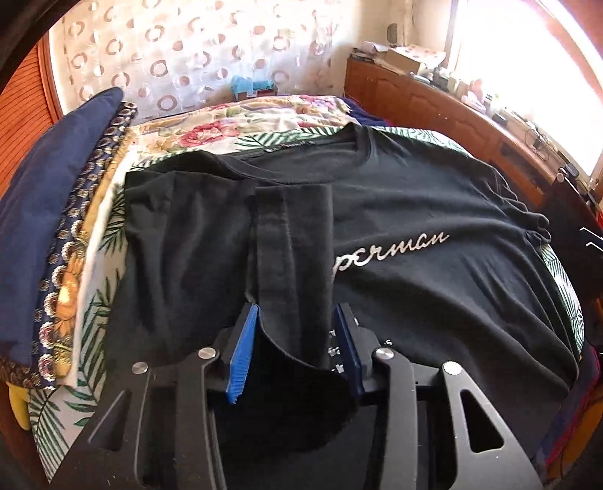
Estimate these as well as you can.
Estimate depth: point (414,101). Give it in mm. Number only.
1127

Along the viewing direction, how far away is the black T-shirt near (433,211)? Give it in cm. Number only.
19.9

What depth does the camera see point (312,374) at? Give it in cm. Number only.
10.9

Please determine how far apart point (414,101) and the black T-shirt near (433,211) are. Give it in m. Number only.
1.469

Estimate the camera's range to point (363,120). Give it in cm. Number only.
95.9

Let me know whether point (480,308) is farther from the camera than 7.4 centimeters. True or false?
True.

